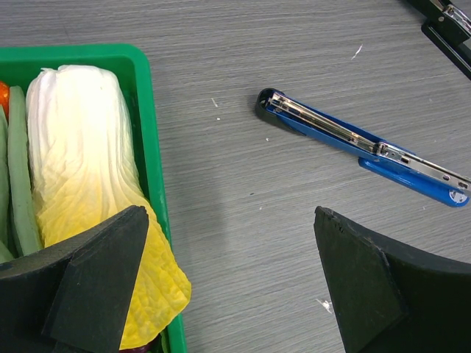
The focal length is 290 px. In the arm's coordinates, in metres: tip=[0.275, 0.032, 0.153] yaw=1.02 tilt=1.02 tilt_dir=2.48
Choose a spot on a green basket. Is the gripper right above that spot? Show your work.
Green basket: at (22, 64)
Going straight down, the gripper lands at: (204, 214)
Offset right in the picture ≈ -0.140 m
Offset up in the picture ≈ 0.108 m
Picture right, in the arm's axes = (cos(yaw), sin(yaw)) = (cos(1.02), sin(1.02)) = (0.523, 0.852)
Picture up, in the arm's axes = (-sin(yaw), cos(yaw)) = (-0.852, 0.523)
Move = offset right · picture right + offset up · picture up = -0.140 · (0.523, 0.852) + 0.108 · (-0.852, 0.523) = (-0.165, -0.063) m
Goal = tip + move = (0.275, 0.032) + (-0.165, -0.063) = (0.110, -0.031) m
Length of the move = √((-0.165)² + (-0.063)²) = 0.177 m
Lined up (within 0.02 m)? 0.177 ≥ 0.02, so no
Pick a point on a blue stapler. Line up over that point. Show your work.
Blue stapler: at (381, 157)
Going straight down, the gripper lands at: (204, 214)
Offset right in the picture ≈ 0.186 m
Offset up in the picture ≈ 0.059 m
Picture right, in the arm's axes = (cos(yaw), sin(yaw)) = (cos(1.02), sin(1.02)) = (0.523, 0.852)
Picture up, in the arm's axes = (-sin(yaw), cos(yaw)) = (-0.852, 0.523)
Move = offset right · picture right + offset up · picture up = 0.186 · (0.523, 0.852) + 0.059 · (-0.852, 0.523) = (0.047, 0.189) m
Goal = tip + move = (0.275, 0.032) + (0.047, 0.189) = (0.322, 0.221) m
Length of the move = √(0.047² + 0.189²) = 0.195 m
Lined up to begin with (within 0.02 m)? 0.195 ≥ 0.02, so no
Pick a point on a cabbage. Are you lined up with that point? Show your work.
Cabbage: at (84, 170)
Going straight down, the gripper lands at: (204, 214)
Offset right in the picture ≈ -0.089 m
Offset up in the picture ≈ 0.028 m
Picture right, in the arm's axes = (cos(yaw), sin(yaw)) = (cos(1.02), sin(1.02)) = (0.523, 0.852)
Picture up, in the arm's axes = (-sin(yaw), cos(yaw)) = (-0.852, 0.523)
Move = offset right · picture right + offset up · picture up = -0.089 · (0.523, 0.852) + 0.028 · (-0.852, 0.523) = (-0.070, -0.061) m
Goal = tip + move = (0.275, 0.032) + (-0.070, -0.061) = (0.205, -0.029) m
Length of the move = √((-0.070)² + (-0.061)²) = 0.093 m
Lined up (within 0.02 m)? 0.093 ≥ 0.02, so no
